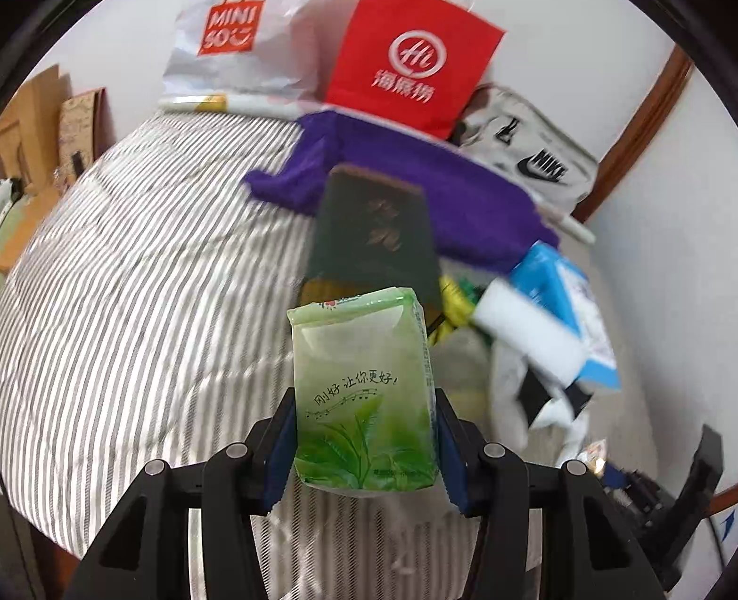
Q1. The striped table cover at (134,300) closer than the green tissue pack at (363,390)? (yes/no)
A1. No

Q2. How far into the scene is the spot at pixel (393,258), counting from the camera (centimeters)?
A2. 15.7 cm

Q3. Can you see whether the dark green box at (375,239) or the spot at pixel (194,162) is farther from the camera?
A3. The spot at pixel (194,162)

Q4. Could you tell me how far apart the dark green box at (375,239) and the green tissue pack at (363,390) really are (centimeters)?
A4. 9.1 cm

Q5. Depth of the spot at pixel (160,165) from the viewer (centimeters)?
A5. 23.3 cm

